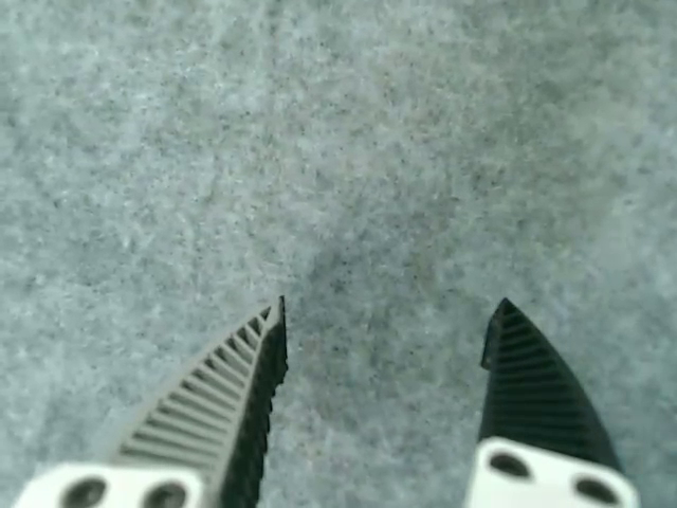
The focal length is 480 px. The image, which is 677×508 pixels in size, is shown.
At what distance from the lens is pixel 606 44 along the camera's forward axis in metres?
0.12

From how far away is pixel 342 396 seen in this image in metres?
0.13

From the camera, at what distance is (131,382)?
132mm

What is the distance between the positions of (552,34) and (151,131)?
0.343ft

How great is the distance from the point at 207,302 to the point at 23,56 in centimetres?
7.9

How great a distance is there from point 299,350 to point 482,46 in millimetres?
92

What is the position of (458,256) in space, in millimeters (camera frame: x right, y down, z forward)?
(32, 0, 126)

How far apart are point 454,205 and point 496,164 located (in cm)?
1.5

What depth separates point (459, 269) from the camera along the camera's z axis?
0.13 m

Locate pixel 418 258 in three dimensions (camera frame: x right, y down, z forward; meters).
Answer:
(0.021, 0.000, 0.126)

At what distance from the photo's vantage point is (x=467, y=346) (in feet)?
0.42

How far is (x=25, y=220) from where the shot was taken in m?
0.13

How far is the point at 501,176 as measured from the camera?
0.405 ft

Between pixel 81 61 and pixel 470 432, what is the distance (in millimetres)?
142

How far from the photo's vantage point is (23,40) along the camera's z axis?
0.12m

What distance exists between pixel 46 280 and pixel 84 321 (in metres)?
0.01

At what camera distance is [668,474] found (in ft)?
0.42

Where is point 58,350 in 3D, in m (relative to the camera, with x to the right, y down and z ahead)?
(-0.077, 0.026, 0.131)
